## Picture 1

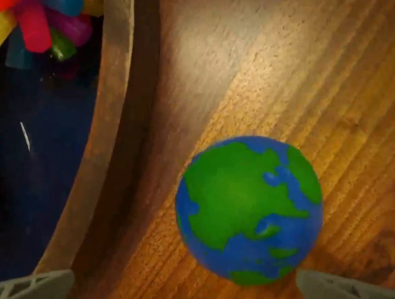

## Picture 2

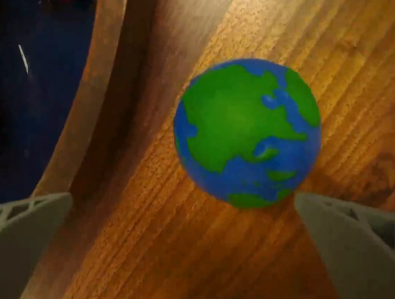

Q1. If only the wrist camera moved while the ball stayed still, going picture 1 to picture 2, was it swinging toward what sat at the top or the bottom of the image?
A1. the bottom

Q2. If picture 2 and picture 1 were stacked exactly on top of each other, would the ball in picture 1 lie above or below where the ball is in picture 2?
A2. below

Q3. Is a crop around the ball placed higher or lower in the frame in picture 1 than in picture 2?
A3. lower

